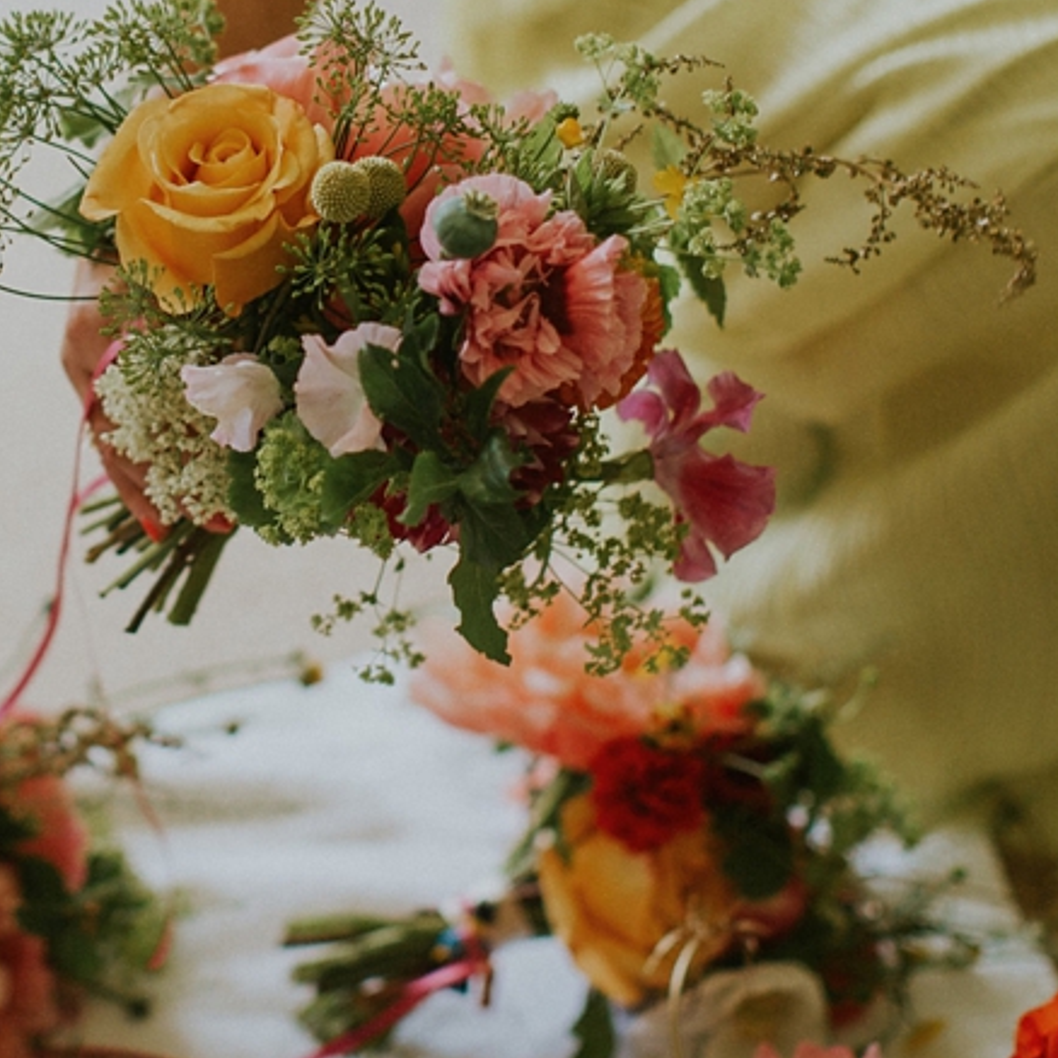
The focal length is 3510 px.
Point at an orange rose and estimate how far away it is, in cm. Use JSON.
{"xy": [208, 189], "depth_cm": 105.6}
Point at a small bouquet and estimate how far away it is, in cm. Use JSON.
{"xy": [397, 295], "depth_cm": 106.3}
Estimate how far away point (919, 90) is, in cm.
145.5
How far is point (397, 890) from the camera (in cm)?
158.4
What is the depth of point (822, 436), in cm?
158.3
